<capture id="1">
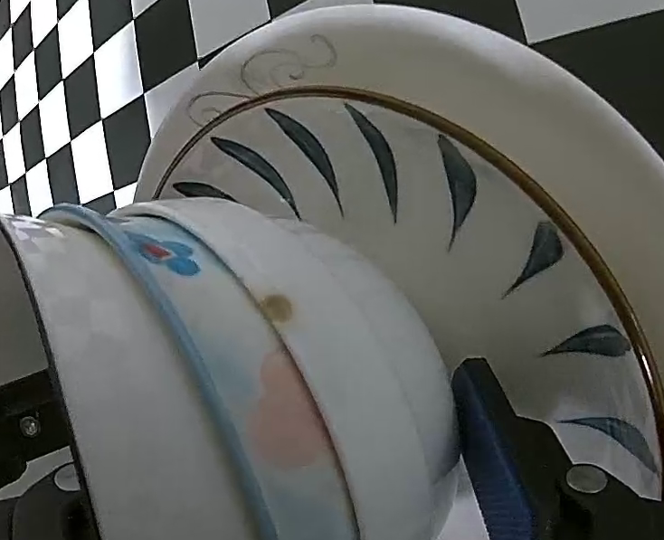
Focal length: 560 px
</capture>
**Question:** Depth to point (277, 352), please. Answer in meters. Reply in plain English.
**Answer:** Measured from the camera, point (277, 352) is 0.081m away.

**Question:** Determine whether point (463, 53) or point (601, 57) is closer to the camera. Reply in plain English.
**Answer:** From the camera's viewpoint, the closer of point (463, 53) and point (601, 57) is point (463, 53).

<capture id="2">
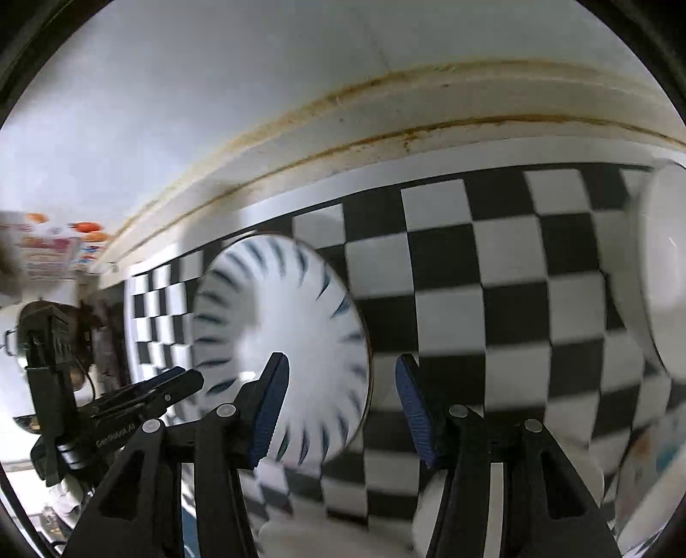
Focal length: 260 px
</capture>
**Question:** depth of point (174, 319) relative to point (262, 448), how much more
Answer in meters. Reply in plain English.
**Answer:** Relative to point (262, 448), point (174, 319) is further back by 0.207m.

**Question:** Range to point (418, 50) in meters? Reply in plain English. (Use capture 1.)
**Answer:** In camera coordinates, point (418, 50) has a depth of 0.100m.

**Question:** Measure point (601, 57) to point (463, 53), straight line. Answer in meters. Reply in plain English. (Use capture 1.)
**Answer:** Taking depth into account, point (601, 57) and point (463, 53) are 0.050m apart.

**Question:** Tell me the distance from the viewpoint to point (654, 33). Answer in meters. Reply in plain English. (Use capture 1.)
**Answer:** Measured from the camera, point (654, 33) is 0.109m away.

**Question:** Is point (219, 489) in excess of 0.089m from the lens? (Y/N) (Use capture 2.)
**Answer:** N

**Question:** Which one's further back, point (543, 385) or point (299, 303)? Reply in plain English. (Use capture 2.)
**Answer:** Ranking point (543, 385) and point (299, 303) by depth, the farther comes out as point (299, 303).

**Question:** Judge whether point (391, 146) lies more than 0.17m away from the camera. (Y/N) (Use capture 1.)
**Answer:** N

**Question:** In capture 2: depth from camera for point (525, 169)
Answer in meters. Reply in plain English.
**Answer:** By my estimate, point (525, 169) is 0.119m from the camera.

